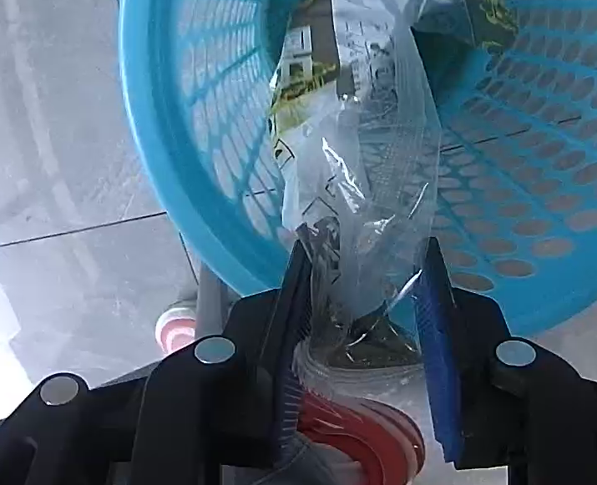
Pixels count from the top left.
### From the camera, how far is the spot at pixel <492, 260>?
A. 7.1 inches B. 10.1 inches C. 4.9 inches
B

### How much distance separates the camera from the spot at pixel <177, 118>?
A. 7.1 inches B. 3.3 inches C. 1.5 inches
A

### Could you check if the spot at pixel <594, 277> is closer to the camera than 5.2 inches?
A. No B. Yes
A

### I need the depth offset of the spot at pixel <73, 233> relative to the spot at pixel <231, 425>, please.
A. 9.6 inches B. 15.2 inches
B

